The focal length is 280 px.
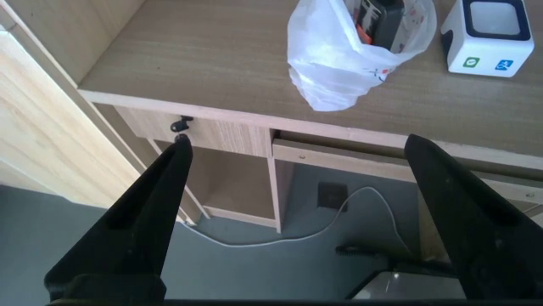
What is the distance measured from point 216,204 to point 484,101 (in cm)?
79.7

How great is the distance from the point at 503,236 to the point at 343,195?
102.8 centimetres

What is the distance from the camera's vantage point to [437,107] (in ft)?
1.331

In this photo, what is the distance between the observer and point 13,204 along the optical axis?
1.171 m

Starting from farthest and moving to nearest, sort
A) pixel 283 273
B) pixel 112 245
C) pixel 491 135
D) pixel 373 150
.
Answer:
pixel 283 273 > pixel 373 150 > pixel 491 135 > pixel 112 245

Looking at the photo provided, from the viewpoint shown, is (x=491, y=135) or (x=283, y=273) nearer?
(x=491, y=135)

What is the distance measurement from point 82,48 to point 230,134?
0.922ft

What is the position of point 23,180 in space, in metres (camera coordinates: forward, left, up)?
(0.943, 0.853, -0.072)

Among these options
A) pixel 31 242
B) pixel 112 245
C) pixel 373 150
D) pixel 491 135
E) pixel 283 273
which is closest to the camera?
pixel 112 245

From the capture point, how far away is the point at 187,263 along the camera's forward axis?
3.267 ft

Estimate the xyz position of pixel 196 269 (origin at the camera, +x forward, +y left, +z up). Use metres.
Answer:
(0.983, 0.264, -0.395)

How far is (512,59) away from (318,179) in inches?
30.28

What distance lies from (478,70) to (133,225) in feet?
1.720

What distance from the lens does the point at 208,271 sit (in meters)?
0.977

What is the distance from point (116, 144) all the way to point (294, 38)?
17.19 inches

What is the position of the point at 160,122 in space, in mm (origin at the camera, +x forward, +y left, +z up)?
(506, 202, 67)

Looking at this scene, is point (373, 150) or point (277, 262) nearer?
point (373, 150)

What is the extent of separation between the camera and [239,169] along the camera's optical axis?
3.372 ft

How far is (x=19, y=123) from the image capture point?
563 millimetres

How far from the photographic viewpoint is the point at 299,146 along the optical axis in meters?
0.493

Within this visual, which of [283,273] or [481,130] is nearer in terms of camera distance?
[481,130]

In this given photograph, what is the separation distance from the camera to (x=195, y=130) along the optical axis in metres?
0.506

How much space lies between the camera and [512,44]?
0.389 meters
